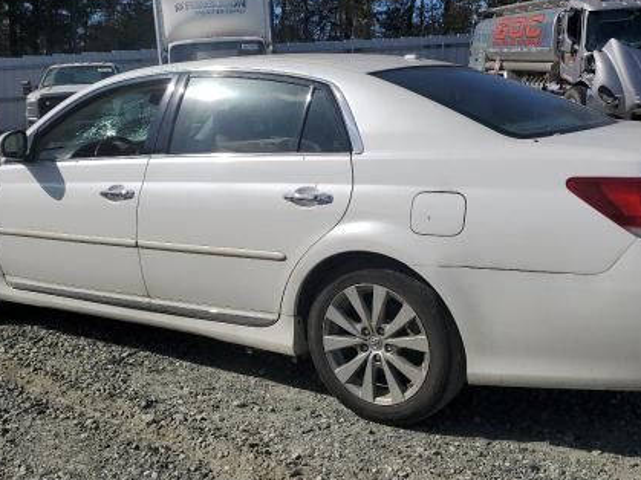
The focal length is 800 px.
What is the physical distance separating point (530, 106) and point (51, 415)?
2674 millimetres

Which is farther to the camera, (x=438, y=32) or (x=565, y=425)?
(x=438, y=32)

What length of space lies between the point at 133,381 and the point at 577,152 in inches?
94.0

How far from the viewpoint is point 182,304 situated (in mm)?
4004

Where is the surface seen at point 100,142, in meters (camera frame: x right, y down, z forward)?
(-1.23, -0.54, 4.46)

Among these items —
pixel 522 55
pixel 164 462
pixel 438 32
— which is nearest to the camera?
pixel 164 462

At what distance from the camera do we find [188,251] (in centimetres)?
388

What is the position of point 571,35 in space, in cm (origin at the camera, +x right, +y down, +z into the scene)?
(471, -384, 1518)

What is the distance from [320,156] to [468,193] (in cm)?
74

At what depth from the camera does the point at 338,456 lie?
10.6ft

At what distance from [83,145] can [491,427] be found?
2695mm

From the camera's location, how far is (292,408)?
369cm

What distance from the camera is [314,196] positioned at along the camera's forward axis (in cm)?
352

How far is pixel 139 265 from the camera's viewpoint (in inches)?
161

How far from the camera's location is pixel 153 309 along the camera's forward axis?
4134 millimetres

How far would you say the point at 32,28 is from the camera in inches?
1477

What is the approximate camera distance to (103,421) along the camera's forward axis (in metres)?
3.59

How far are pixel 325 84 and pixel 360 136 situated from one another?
15.3 inches

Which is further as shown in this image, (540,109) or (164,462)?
(540,109)

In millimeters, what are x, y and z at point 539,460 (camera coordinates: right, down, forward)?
(856, 865, 3145)

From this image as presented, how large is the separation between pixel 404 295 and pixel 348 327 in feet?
1.07

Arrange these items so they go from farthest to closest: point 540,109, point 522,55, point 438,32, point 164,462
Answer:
1. point 438,32
2. point 522,55
3. point 540,109
4. point 164,462
